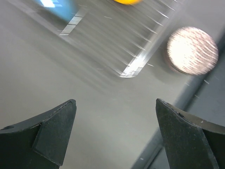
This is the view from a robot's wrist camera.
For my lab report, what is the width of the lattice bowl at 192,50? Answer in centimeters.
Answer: around 12.1 cm
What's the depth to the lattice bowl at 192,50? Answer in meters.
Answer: around 0.327 m
